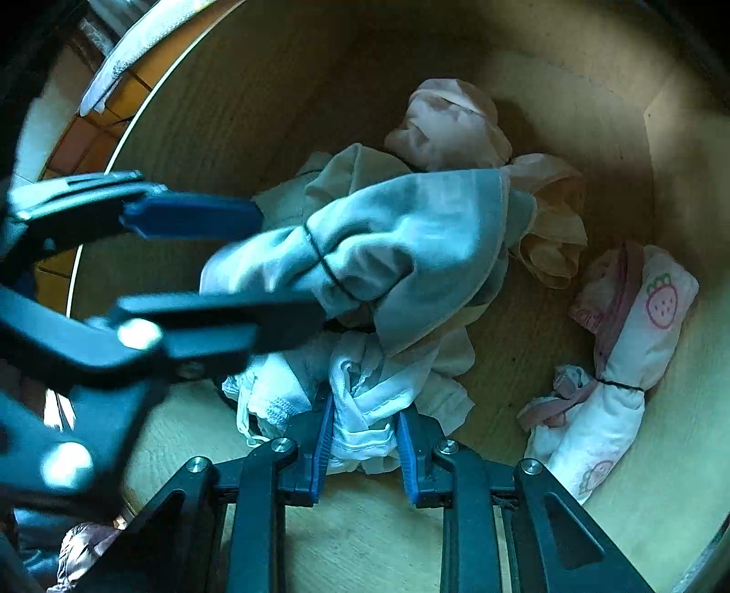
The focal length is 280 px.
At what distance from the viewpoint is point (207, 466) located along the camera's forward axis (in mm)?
62

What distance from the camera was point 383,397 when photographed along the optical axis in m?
0.10

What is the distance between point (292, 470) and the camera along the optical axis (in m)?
0.07

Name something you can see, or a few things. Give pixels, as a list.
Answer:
- pale wooden drawer (365, 538)
- strawberry-print roll (629, 328)
